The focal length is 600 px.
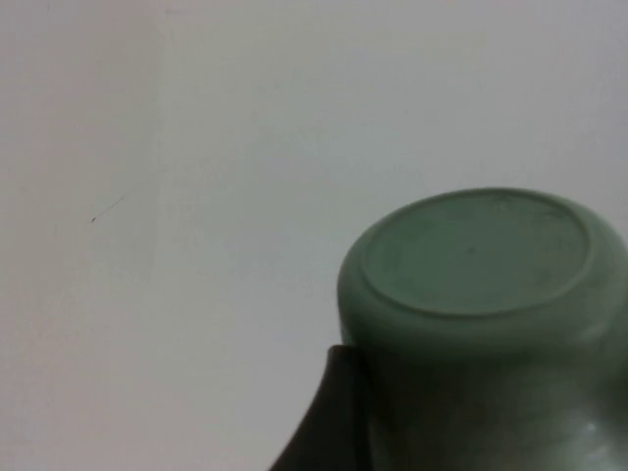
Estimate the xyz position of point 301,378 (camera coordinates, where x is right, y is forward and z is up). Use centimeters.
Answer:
(-0.8, 32.8, -7.5)

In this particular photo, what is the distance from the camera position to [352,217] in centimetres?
31.8

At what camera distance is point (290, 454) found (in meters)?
0.08

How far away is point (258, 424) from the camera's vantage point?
33.2 centimetres

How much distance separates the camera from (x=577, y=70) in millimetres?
307

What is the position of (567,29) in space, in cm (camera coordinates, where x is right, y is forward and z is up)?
(12.7, 30.5, 10.7)

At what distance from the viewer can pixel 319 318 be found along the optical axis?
324 mm

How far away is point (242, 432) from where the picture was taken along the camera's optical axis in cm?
33.3

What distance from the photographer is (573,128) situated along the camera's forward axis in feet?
1.02

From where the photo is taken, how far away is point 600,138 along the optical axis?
0.31 meters

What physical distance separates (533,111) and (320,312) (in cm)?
15.3

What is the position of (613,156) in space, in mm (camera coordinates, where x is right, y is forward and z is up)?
(153, 310, 44)

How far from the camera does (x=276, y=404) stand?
330 mm
